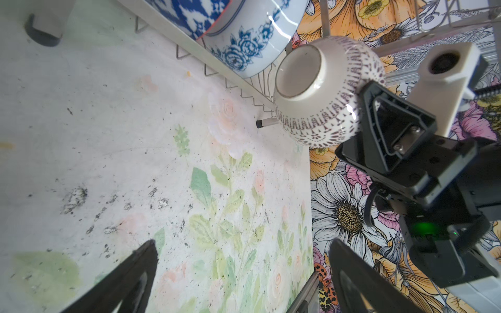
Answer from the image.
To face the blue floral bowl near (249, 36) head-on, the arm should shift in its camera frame up.
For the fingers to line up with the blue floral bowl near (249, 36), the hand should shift 0.006 meters right.
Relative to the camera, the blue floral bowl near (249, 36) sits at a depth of 0.143 meters.
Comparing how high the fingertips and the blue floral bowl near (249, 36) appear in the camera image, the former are lower.
